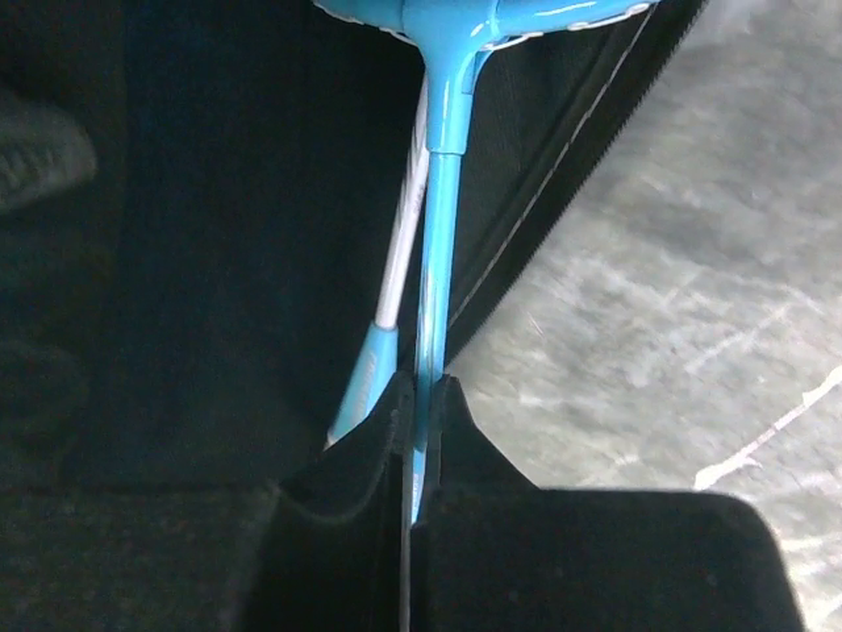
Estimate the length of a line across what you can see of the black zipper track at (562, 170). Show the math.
Physical size ≈ 2.0 cm
Opposite edges: (538, 154), (583, 184)
Size in the image = sqrt((583 - 538)^2 + (184 - 154)^2) = 54 px
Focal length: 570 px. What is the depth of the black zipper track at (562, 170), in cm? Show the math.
Distance = focal length * physical size / size in the image = 570 * 2.0 / 54 = 21.1 cm
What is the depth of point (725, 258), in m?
0.210
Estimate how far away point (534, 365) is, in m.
0.258
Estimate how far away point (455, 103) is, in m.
0.126
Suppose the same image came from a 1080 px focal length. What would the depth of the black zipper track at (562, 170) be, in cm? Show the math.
Distance = focal length * physical size / size in the image = 1080 * 2.0 / 54 = 40.0 cm
